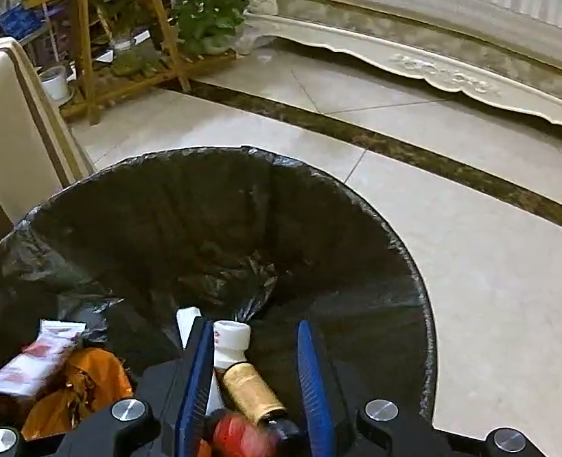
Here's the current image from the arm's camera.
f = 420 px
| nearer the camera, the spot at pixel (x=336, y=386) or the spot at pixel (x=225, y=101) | the spot at pixel (x=336, y=386) |
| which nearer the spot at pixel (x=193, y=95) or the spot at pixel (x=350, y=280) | the spot at pixel (x=350, y=280) |
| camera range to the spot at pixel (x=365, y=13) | 4.2 ft |
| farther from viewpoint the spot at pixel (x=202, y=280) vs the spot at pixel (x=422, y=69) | the spot at pixel (x=422, y=69) |
